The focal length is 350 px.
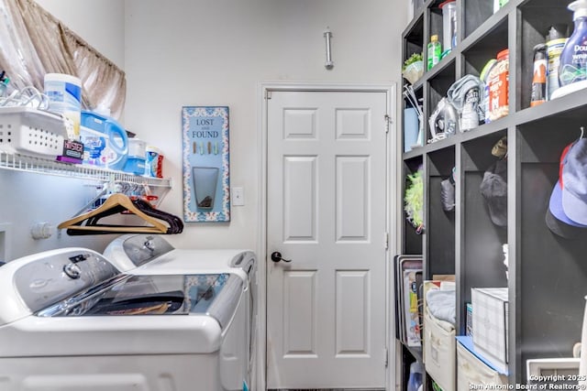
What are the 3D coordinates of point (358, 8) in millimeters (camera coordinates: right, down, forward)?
(446, -1290, 2416)

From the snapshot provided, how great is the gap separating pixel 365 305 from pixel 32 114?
2.14m

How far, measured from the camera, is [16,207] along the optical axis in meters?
1.42

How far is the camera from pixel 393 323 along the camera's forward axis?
7.92 feet

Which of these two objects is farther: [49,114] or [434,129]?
[434,129]

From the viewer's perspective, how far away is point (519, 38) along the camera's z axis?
1.14 m

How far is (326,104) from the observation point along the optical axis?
2.42 metres

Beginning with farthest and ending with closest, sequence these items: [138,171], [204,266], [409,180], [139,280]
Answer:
[409,180] → [138,171] → [204,266] → [139,280]

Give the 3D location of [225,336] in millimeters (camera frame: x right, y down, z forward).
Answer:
(-184, 381, 944)

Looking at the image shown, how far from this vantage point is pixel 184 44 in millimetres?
2395

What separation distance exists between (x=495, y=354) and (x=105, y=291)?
4.41 feet

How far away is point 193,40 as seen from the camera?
2.40 meters

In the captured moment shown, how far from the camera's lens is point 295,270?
2.42 metres

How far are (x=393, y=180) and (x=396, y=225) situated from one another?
0.31 meters

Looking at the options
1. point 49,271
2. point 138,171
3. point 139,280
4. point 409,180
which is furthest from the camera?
point 409,180

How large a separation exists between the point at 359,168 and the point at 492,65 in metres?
1.18

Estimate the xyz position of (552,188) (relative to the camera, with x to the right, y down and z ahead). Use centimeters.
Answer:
(84, -2, 114)

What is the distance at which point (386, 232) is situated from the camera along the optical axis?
2432mm

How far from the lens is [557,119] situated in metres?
1.10

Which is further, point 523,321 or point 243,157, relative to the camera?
point 243,157

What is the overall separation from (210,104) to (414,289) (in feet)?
5.89

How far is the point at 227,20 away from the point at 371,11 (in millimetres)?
993

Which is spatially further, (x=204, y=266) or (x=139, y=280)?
(x=204, y=266)
